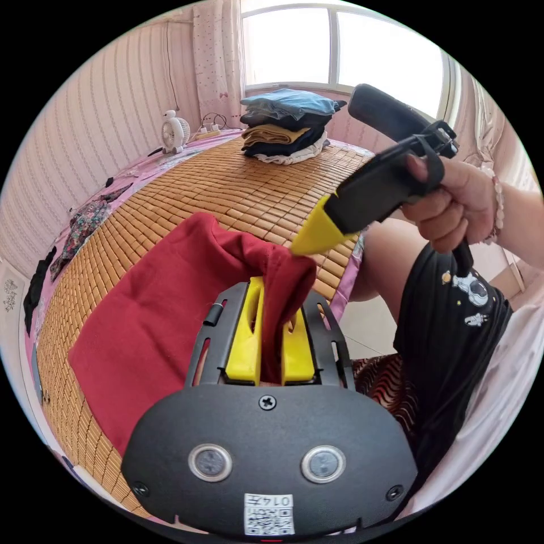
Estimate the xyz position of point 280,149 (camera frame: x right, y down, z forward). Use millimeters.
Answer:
(19, -454, 463)

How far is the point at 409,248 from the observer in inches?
9.20

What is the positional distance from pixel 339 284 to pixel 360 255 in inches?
5.04

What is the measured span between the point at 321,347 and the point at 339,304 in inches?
9.07

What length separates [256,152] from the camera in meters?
0.53

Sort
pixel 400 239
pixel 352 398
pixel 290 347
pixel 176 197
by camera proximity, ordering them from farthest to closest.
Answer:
pixel 176 197 > pixel 400 239 > pixel 290 347 > pixel 352 398

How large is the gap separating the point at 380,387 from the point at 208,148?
1.28 m

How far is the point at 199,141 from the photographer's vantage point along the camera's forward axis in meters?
0.86

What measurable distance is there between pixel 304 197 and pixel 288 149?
0.24 metres

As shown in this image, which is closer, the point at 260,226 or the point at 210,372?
the point at 210,372

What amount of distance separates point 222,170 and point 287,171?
248mm

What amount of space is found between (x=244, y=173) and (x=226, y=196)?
0.523ft

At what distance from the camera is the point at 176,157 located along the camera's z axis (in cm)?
71.7

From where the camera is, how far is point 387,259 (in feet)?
0.90

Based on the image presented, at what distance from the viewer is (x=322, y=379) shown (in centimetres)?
5.7

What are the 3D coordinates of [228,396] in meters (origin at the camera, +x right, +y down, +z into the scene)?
(-0.017, 0.043, 0.046)

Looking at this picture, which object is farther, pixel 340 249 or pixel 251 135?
pixel 251 135

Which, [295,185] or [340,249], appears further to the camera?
[295,185]

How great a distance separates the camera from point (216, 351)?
0.07 metres

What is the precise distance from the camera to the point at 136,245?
336 mm

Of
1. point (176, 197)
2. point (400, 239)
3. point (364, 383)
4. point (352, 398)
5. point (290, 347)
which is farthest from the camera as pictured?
point (176, 197)

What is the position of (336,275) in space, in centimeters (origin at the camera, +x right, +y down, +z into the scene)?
(11.3, -0.2, 27.8)

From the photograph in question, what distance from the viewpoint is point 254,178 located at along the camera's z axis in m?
0.46
